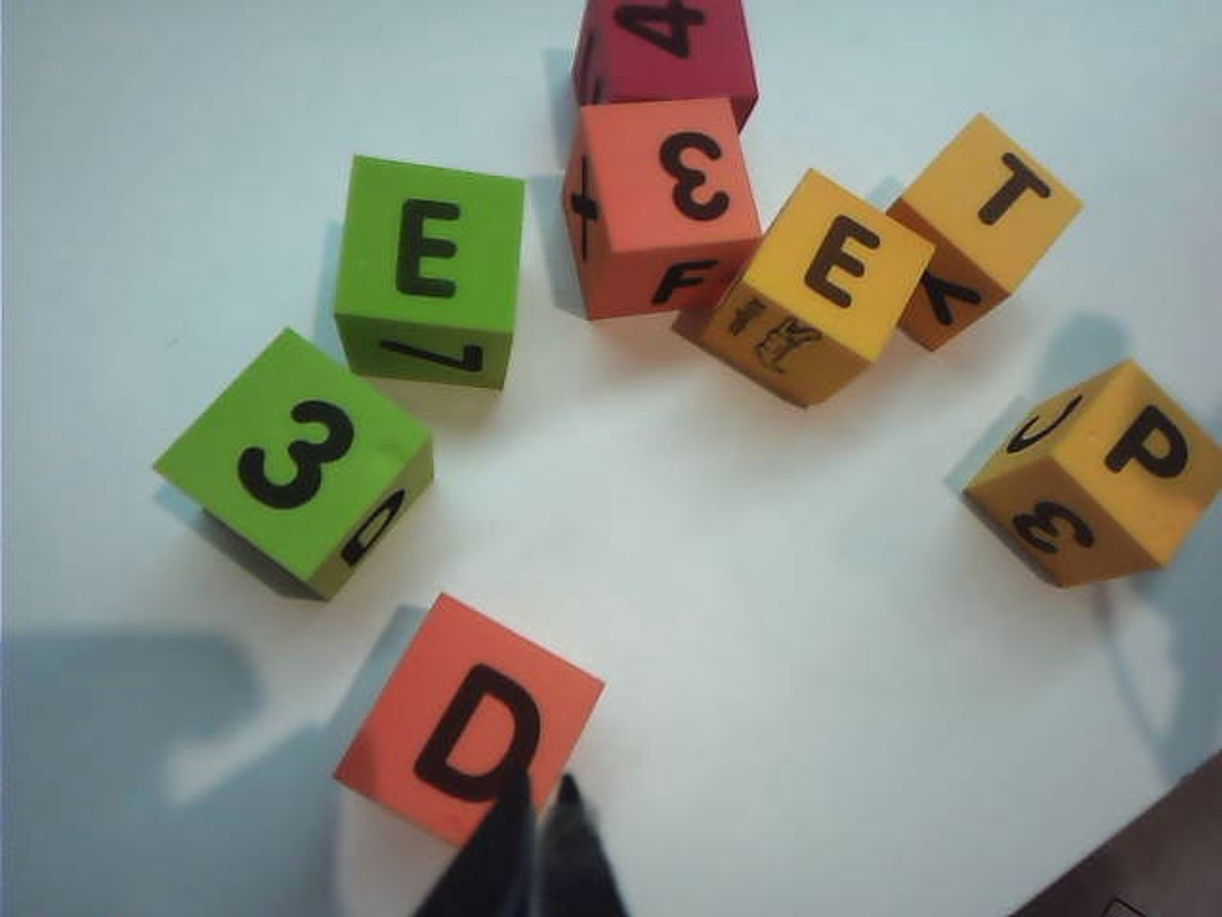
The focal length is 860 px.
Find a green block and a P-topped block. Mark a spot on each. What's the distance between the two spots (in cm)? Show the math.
Green block: at (302, 457), depth: about 22.7 cm
P-topped block: at (1104, 478), depth: about 27.6 cm
Difference across the image: about 23.6 cm
Depth difference = 27.6 - 22.7 = 4.9 cm
Distance = sqrt(difference across the image^2 + depth difference^2) = sqrt(23.6^2 + 4.9^2) = 24.1 cm
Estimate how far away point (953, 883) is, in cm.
28.2
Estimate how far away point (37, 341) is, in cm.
27.0
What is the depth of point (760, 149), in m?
0.34
